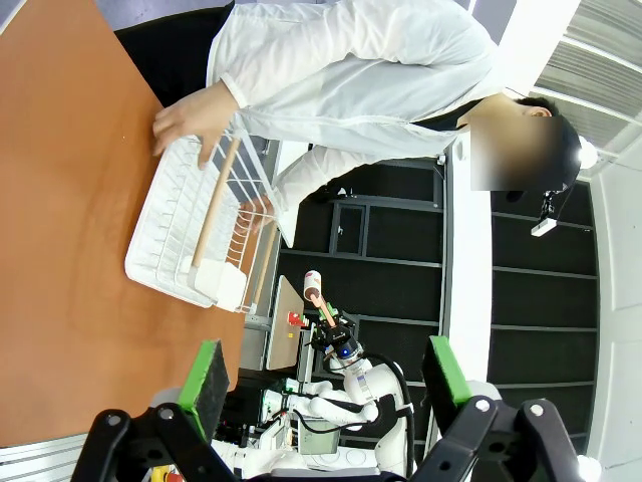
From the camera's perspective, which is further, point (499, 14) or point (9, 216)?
point (499, 14)

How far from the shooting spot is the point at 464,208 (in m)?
3.27

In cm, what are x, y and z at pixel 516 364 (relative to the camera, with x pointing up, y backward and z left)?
(-106.8, -286.2, -177.5)

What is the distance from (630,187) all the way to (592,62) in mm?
1322

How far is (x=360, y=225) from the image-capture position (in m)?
3.43

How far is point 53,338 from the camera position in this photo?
383 mm

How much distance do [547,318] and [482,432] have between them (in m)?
3.60

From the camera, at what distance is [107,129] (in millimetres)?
473

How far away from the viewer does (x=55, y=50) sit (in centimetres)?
32.2

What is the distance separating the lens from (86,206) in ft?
1.47

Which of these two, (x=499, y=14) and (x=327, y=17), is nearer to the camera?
(x=327, y=17)

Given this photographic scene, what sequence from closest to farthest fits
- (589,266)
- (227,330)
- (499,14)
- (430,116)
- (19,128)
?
1. (19,128)
2. (430,116)
3. (227,330)
4. (499,14)
5. (589,266)

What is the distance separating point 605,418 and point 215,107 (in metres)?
3.84

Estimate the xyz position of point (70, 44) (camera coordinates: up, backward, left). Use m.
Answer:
(0.267, -0.345, 0.331)

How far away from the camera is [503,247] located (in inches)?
124.65

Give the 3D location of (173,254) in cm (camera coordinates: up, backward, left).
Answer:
(-1.7, -73.0, 31.3)

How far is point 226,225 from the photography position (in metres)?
1.04

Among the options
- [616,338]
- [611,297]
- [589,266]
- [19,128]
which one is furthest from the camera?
[589,266]

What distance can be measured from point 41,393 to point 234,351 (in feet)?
2.85

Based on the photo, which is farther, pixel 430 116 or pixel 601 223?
pixel 601 223

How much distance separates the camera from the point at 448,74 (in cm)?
62.3

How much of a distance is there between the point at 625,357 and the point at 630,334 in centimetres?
21.5

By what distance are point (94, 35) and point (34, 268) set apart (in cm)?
33.4
